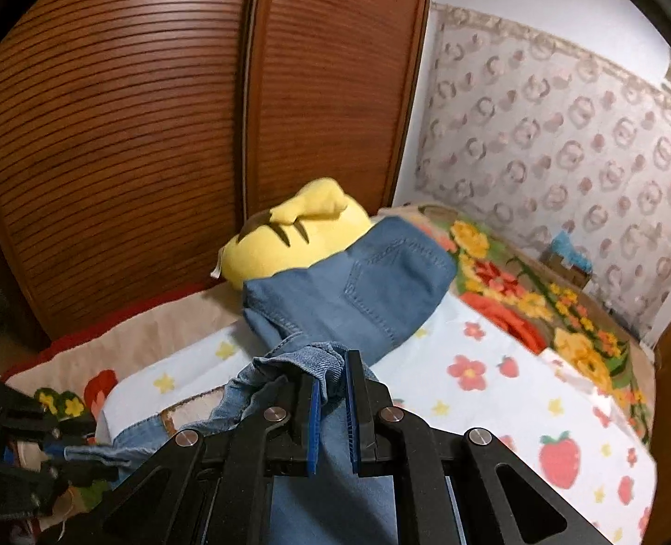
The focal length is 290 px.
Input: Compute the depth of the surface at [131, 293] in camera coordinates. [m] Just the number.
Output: 0.622
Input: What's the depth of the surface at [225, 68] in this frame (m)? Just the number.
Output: 0.513
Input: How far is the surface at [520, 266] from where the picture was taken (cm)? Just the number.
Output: 103.7
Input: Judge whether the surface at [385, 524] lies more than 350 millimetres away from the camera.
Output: nope
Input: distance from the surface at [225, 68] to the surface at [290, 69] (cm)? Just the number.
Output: 18.1
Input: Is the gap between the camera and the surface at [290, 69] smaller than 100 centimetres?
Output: yep
